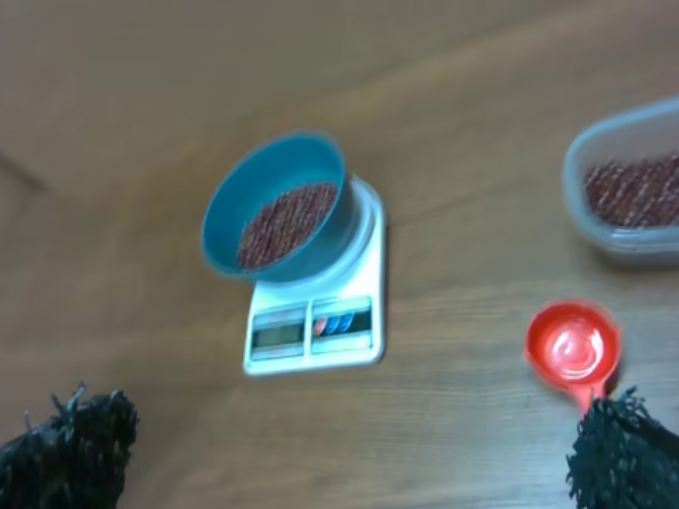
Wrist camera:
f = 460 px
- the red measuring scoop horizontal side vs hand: right
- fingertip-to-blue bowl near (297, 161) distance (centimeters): 44.3
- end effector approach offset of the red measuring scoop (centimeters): 20.8
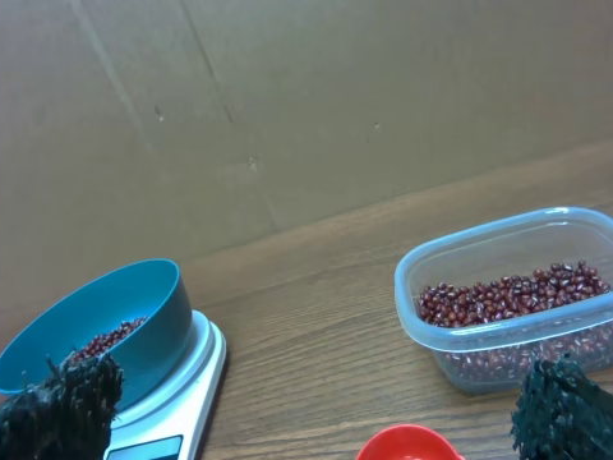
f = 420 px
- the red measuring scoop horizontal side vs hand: right
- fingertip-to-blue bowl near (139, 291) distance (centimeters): 40.3
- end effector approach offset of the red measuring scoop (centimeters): 9.9
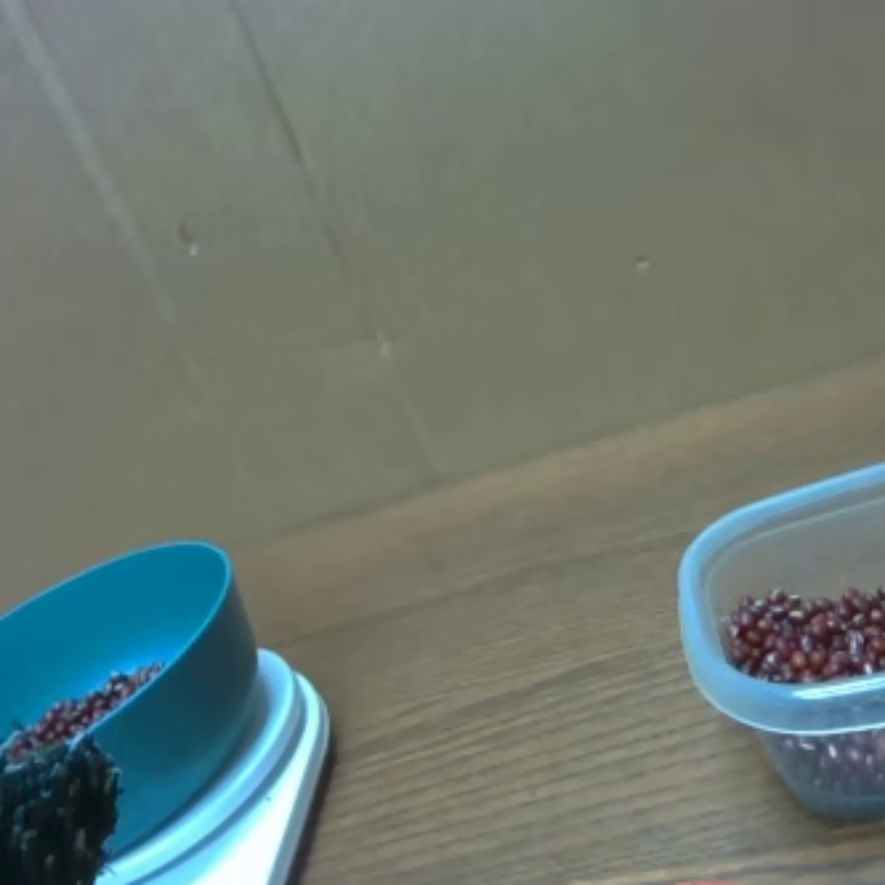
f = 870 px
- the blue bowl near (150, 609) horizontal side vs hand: left
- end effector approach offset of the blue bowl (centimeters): 30.0
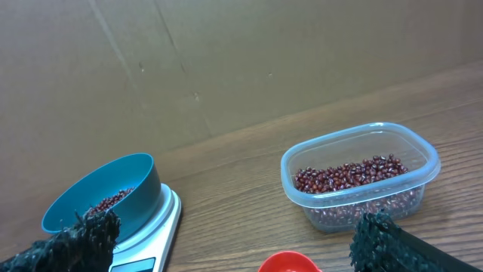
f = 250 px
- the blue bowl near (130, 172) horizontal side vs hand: left
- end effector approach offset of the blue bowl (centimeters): 30.2
